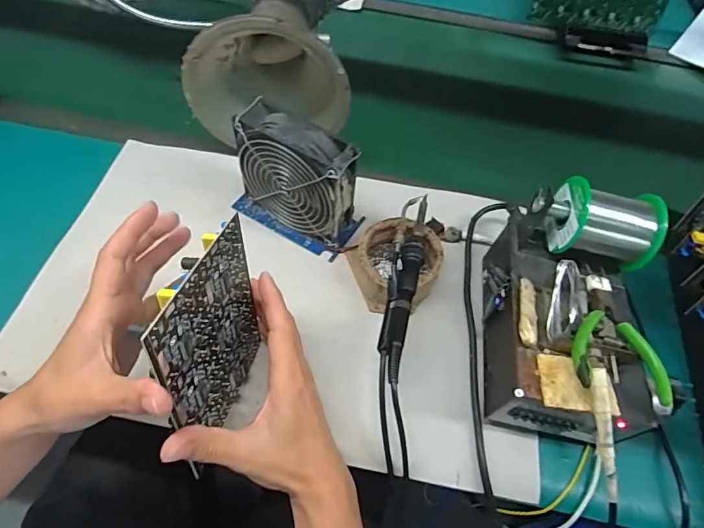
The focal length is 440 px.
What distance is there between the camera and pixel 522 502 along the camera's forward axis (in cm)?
37.1

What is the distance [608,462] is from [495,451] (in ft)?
0.306

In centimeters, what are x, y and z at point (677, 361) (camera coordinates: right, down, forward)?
(33.1, 9.9, 45.2)

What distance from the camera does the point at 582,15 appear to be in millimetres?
738

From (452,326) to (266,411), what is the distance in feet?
0.742

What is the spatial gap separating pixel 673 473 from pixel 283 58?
57.7 cm

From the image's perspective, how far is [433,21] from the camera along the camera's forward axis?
772mm

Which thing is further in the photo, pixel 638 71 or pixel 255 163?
pixel 638 71

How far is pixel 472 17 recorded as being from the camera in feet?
2.571

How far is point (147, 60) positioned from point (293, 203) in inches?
15.43

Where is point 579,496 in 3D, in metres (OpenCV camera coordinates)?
(0.190, 0.194, 0.371)

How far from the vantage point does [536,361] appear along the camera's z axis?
34.9 cm

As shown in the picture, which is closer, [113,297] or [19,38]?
[113,297]

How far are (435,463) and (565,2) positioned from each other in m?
0.744

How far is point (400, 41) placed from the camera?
29.04 inches

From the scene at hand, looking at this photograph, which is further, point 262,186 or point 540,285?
point 262,186

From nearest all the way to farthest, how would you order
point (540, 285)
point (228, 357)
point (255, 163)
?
1. point (228, 357)
2. point (540, 285)
3. point (255, 163)

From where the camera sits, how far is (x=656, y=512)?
369 millimetres

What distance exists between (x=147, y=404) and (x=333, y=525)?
163mm

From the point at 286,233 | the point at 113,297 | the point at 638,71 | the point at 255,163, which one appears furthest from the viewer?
the point at 638,71

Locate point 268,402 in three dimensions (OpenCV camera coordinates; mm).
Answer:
(-59, 99, 317)

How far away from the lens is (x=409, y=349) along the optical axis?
1.403 ft

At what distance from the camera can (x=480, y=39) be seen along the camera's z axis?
76.2 centimetres
